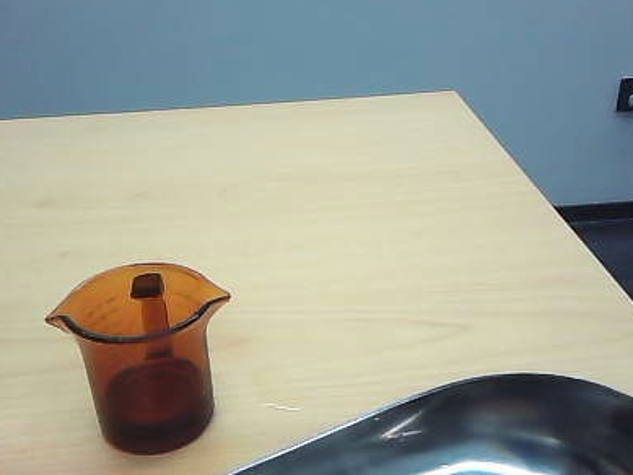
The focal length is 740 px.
<question>Is pixel x=625, y=233 set back farther from the camera than pixel x=241, y=327? Yes or no?</question>
<answer>Yes</answer>
<question>Depth-wise, pixel x=580, y=269 or pixel x=612, y=122: which comes first?</question>
<answer>pixel x=580, y=269</answer>
<question>Please identify which of pixel x=542, y=254 and pixel x=292, y=196 is nearest the camera.</question>
<answer>pixel x=542, y=254</answer>
<question>Quick one: depth of pixel x=539, y=417? Use cm. A rough figure will do. Just the number.</question>
<answer>27</answer>
<question>Q: distance between pixel x=612, y=122 and pixel x=539, y=417? Use cm. A rough figure will do. Just the number.</question>
<answer>186</answer>
<question>distance pixel x=292, y=196 and pixel x=580, y=269
Use cm. A rough figure will do. Just the number.</question>
<answer>20</answer>
<question>Judging from the image, how far is pixel x=241, y=327 from pixel x=542, y=254? Use cm. A rough figure will do. Just the number.</question>
<answer>18</answer>
